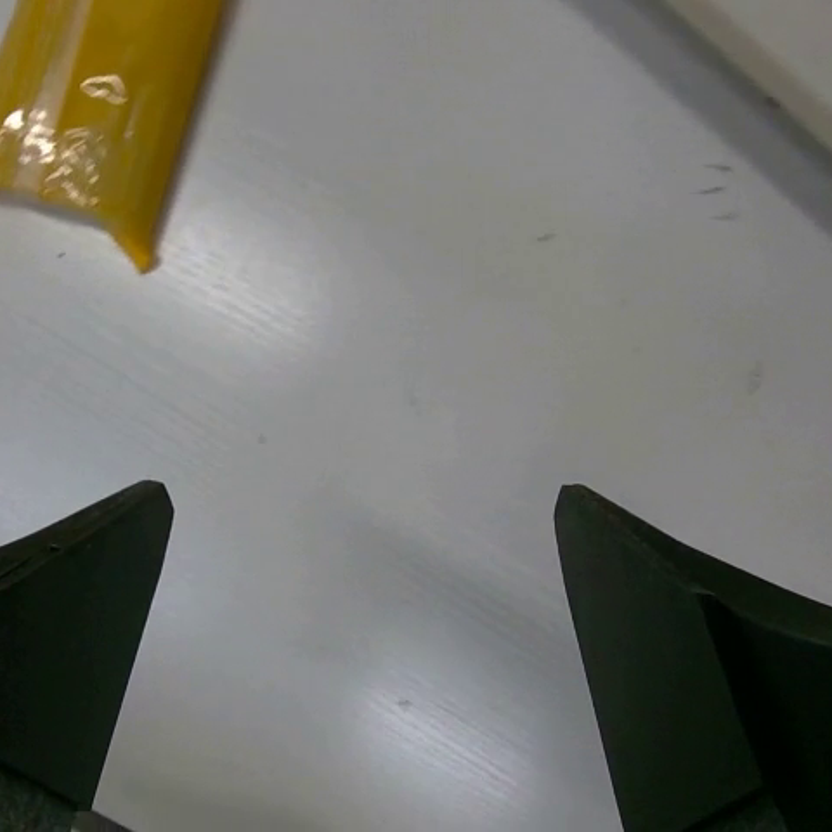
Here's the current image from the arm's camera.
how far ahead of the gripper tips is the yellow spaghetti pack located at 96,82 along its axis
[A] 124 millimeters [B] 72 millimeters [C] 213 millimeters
[C] 213 millimeters
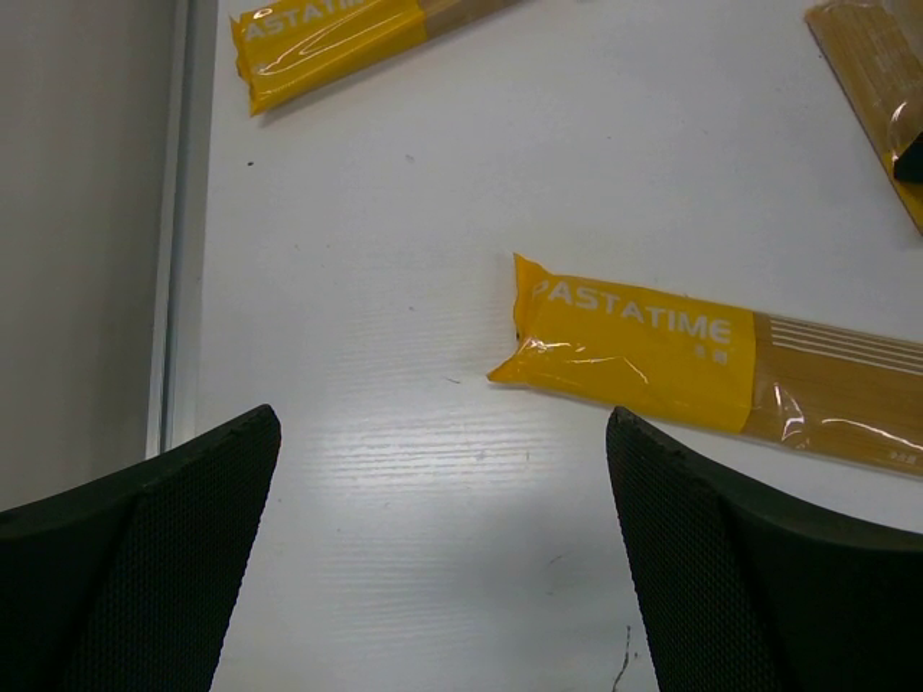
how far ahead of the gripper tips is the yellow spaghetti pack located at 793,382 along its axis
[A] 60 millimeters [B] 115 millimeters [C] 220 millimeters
[B] 115 millimeters
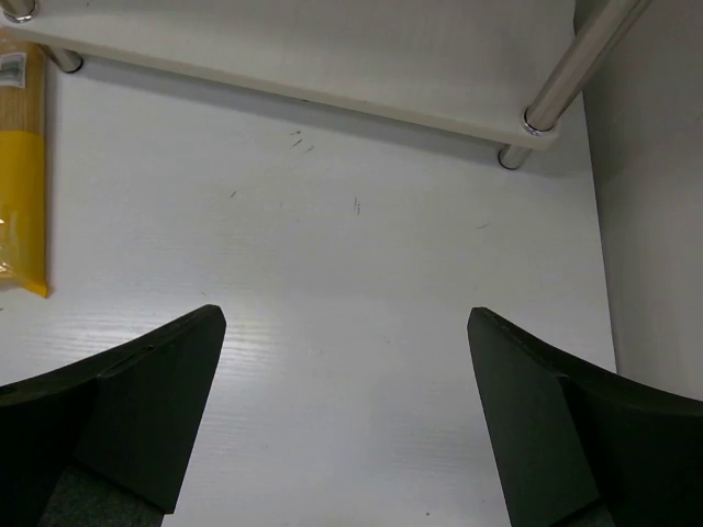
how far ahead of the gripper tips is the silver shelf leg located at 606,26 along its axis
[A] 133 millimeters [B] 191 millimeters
[B] 191 millimeters
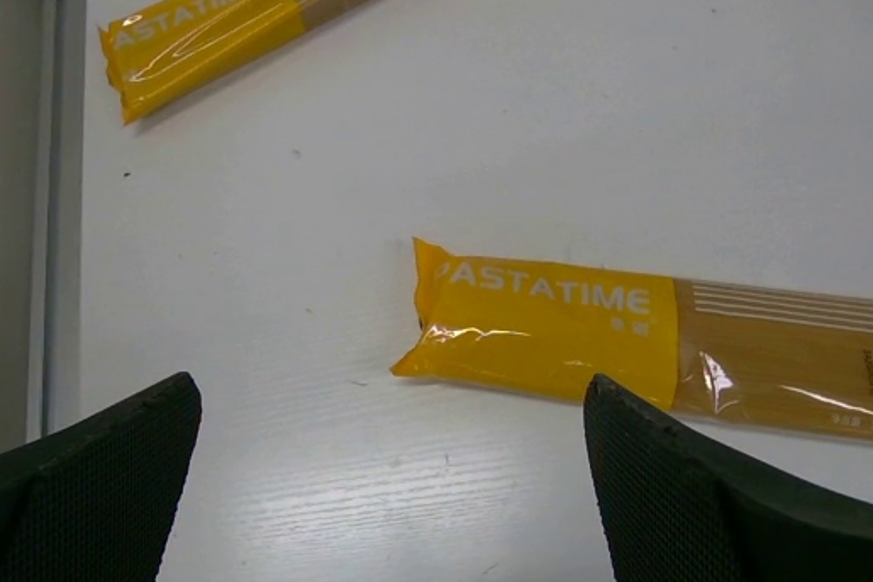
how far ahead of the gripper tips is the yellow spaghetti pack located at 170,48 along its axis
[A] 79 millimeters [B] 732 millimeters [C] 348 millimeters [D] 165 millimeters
[C] 348 millimeters
